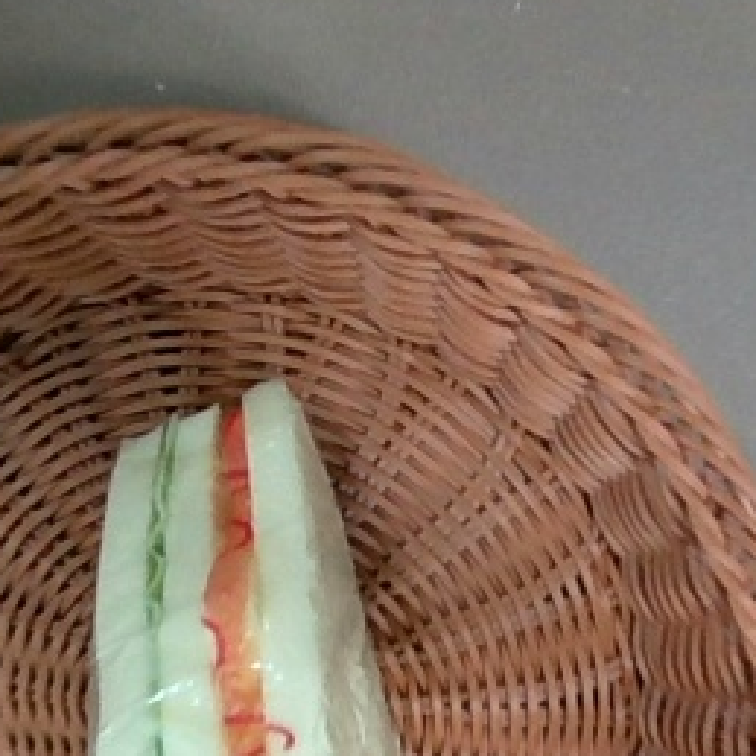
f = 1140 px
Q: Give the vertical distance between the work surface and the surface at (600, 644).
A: It's 1.7 centimetres up.
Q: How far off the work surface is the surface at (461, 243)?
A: It's 6.0 centimetres up.
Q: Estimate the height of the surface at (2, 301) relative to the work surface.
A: Its height is 2.5 centimetres.
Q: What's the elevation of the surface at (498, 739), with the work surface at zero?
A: Its height is 2.1 centimetres.
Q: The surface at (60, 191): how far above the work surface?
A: It's 5.3 centimetres up.
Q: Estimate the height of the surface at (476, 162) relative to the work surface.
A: It's 0.0 centimetres up.
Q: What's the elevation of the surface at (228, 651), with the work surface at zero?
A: Its height is 8.5 centimetres.
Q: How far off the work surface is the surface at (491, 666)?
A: Its height is 2.2 centimetres.
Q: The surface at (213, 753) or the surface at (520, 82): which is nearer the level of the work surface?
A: The surface at (520, 82) is lower.
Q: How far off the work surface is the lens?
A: It's 29.9 centimetres up.
